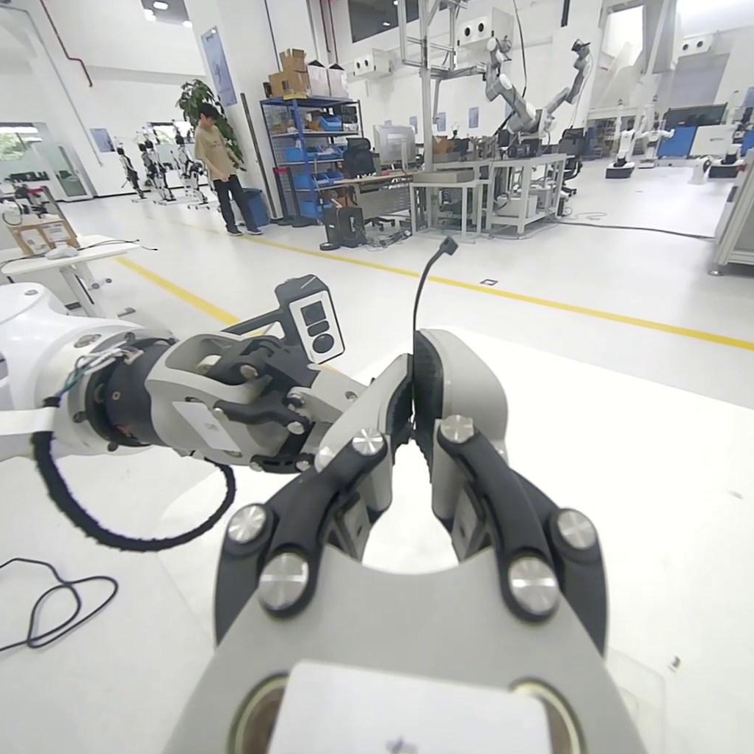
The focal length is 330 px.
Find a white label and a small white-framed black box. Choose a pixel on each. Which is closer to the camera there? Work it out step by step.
White label: pixel (399, 715), depth: about 4.3 cm
Small white-framed black box: pixel (311, 319), depth: about 24.9 cm
Depths: 4.3 < 24.9
Closer: white label
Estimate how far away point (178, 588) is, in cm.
30.9
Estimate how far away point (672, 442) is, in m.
0.422
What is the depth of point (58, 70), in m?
4.675
